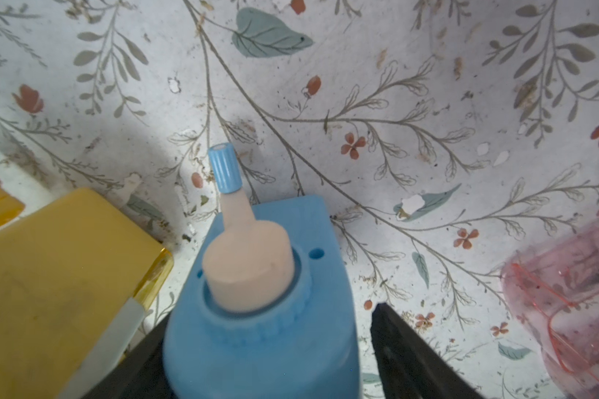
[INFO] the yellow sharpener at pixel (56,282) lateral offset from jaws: left 8.4 cm
